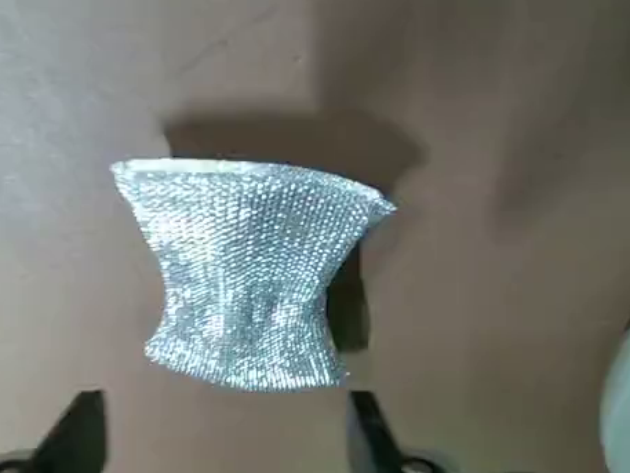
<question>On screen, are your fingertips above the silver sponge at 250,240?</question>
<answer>No.</answer>
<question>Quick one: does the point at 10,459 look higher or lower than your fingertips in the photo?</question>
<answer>Lower.</answer>
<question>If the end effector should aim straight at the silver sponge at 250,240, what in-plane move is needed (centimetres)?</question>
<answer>Right 0.5 centimetres; up 4.3 centimetres.</answer>
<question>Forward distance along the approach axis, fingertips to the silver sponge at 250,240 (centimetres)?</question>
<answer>Approximately 3.6 centimetres.</answer>
